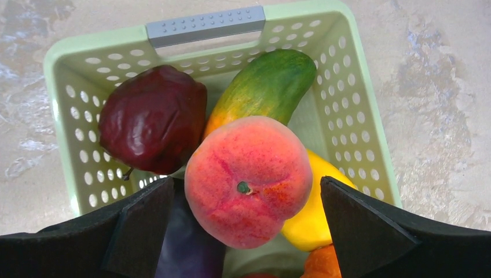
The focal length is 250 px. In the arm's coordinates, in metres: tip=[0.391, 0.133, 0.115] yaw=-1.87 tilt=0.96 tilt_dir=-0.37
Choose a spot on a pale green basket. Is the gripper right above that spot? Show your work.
Pale green basket: pixel (92, 61)
Spot straight below the gripper: (246, 187)
Offset right in the image ≈ -0.103 m
Offset up in the image ≈ 0.083 m
Image right, in the arm's axes = (cos(yaw), sin(yaw)) = (cos(-1.87), sin(-1.87)) = (-0.295, -0.956)
Image up, in the arm's axes = (-sin(yaw), cos(yaw)) = (0.956, -0.295)
Move = offset right × image right + offset up × image up = -0.103 × (-0.295, -0.956) + 0.083 × (0.956, -0.295) = (0.110, 0.074) m
Goal = tip + move = (0.391, 0.133) + (0.110, 0.074) = (0.501, 0.207) m
Length of the move = √(0.110² + 0.074²) = 0.133 m
Lined up (within 0.02 m)? 0.133 ≥ 0.02, so no
